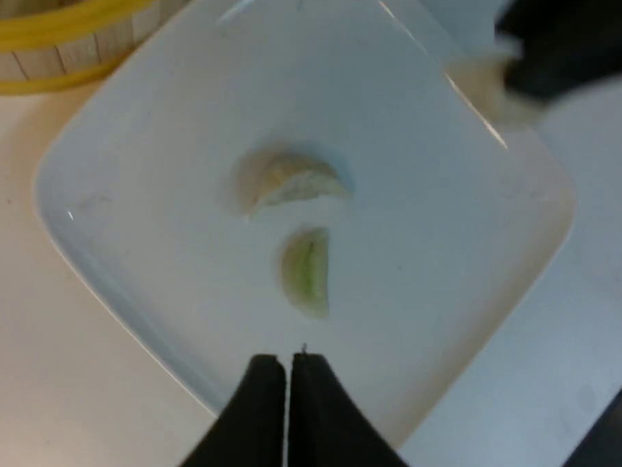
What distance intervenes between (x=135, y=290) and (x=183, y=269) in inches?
1.05

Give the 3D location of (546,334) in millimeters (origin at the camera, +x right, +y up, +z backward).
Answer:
(141, -61, -381)

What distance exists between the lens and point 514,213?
0.38m

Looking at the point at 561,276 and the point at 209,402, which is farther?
the point at 561,276

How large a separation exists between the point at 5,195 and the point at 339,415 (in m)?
0.27

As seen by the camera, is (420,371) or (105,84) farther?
(420,371)

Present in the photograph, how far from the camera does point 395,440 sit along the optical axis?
0.34m

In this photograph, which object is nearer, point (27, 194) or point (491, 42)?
point (27, 194)

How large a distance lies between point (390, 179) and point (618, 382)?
19.2 centimetres

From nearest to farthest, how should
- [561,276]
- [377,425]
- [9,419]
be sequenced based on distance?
[9,419]
[377,425]
[561,276]

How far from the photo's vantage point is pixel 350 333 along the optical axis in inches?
13.57

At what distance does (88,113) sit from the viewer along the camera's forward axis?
0.30 meters

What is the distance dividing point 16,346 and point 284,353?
13.5cm

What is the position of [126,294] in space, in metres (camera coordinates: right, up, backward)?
(-0.094, -0.031, -0.311)

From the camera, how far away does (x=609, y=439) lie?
51.7cm

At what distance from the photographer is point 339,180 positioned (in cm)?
34.3

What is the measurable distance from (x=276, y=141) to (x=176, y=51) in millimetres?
70

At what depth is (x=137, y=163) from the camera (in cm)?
31.8

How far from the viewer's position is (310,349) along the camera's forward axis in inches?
13.26

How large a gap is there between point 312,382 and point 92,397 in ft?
0.78

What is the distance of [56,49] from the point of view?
26.0 cm

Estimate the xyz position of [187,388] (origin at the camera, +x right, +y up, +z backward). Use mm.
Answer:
(-63, -80, -314)

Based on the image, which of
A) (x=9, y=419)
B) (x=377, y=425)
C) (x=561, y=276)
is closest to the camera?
(x=9, y=419)
